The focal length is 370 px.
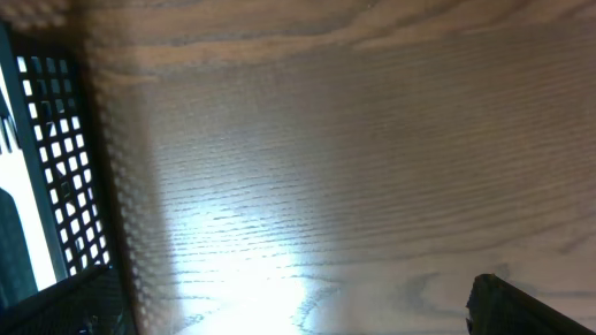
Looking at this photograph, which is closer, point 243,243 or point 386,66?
point 386,66

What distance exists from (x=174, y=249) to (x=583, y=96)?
325 mm

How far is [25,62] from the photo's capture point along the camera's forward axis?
0.19 m

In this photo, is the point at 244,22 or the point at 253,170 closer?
the point at 244,22

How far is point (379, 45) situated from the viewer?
0.845 ft

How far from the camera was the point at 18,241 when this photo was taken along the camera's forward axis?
277 millimetres

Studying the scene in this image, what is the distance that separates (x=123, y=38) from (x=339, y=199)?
0.631ft

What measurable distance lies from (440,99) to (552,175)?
0.11m

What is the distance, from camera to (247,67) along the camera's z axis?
0.851 feet

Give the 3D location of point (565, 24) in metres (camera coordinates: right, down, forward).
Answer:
(0.184, -0.098, 0.257)

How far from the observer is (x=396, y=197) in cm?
28.5

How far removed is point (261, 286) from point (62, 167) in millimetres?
168

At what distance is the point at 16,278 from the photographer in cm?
28.3

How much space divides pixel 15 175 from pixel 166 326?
0.538 feet

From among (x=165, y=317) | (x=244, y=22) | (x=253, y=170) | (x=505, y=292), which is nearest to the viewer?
(x=505, y=292)

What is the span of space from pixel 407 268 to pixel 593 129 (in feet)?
0.56

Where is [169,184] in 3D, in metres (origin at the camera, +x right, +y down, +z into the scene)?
(-0.096, 0.013, 0.279)

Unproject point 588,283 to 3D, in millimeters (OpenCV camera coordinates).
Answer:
(237, 95, 307)

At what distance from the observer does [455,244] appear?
0.972 feet

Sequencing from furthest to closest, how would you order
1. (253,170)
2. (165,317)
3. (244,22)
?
1. (165,317)
2. (253,170)
3. (244,22)

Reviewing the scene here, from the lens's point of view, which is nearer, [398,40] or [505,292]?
[505,292]

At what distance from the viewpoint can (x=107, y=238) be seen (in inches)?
10.67

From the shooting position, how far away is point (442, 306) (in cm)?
31.0
